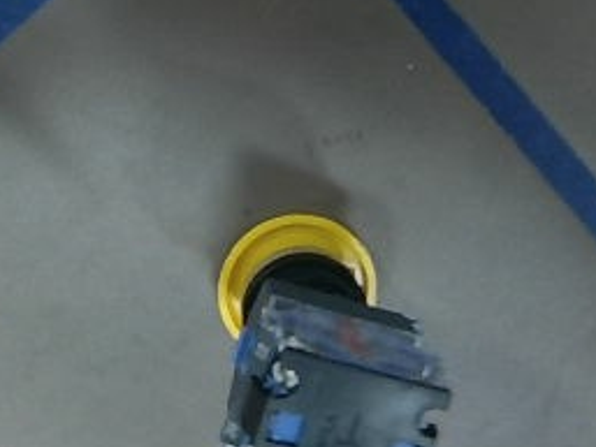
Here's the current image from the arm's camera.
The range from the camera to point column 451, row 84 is 262 millimetres.
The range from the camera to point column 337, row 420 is 206 millimetres.
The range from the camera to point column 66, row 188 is 259 millimetres.
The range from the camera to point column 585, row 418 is 293 millimetres.
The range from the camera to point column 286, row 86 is 257 millimetres.
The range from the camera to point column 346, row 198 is 268 millimetres.
